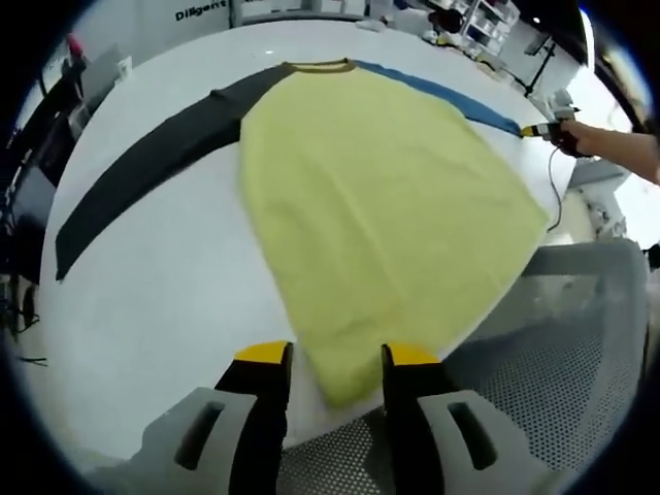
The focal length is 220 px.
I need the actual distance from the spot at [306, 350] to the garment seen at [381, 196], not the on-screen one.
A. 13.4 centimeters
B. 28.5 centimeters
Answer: A.
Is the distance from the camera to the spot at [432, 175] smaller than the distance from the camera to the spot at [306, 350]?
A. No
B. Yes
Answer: A.
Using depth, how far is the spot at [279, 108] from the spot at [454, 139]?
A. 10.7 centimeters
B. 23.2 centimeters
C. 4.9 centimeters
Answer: B.
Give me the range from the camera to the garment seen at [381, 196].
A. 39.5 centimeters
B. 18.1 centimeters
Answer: B.
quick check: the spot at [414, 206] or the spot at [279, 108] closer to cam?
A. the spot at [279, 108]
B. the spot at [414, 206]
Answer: B.
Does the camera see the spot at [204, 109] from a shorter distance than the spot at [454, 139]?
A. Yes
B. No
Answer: A.
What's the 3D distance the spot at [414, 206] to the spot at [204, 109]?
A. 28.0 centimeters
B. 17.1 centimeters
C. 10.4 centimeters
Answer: A.
